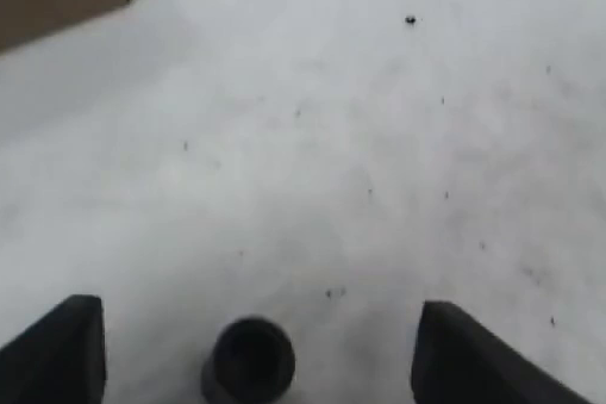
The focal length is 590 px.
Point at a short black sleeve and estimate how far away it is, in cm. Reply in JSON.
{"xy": [248, 366], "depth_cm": 12.4}
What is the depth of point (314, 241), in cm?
17.0
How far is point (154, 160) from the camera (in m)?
0.17
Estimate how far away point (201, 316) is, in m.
0.16
